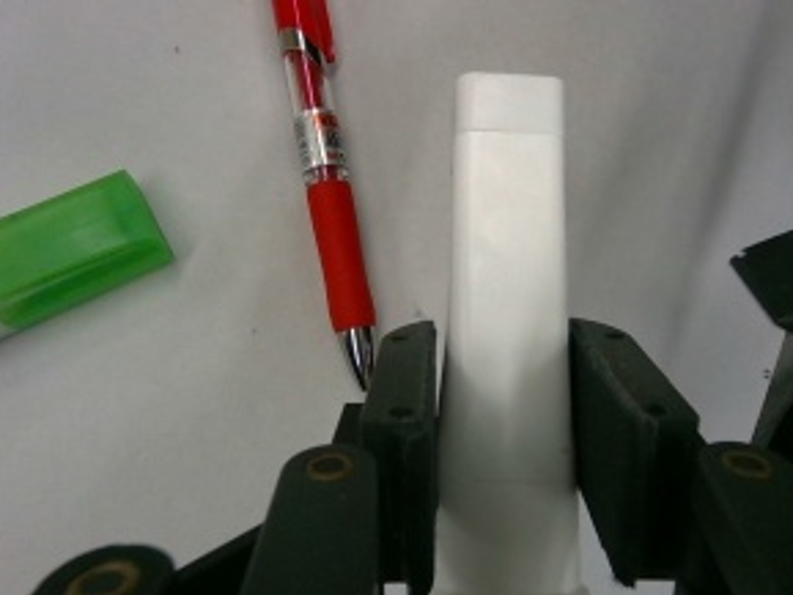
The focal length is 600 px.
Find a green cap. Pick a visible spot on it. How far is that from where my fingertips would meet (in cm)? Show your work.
Where the fingertips would meet: at (503, 368), depth: about 11.4 cm
Green cap: at (58, 253), depth: about 13.6 cm
Ahead = object depth - fingertip depth = 13.6 - 11.4 = 2.2 cm
Right of the fingertips: about -10.0 cm
Down from the fingertips: about -2.5 cm
Total distance = sqrt(ahead^2 + right^2 + down^2) = sqrt(2.2^2 + (-10.0)^2 + (-2.5)^2) = 10.5 cm
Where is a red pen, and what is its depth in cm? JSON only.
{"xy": [352, 319], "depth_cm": 15.1}
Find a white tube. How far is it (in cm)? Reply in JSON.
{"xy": [506, 519], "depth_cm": 7.8}
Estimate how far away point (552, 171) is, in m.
0.087
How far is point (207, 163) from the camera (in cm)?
15.8
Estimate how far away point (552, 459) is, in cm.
8.0
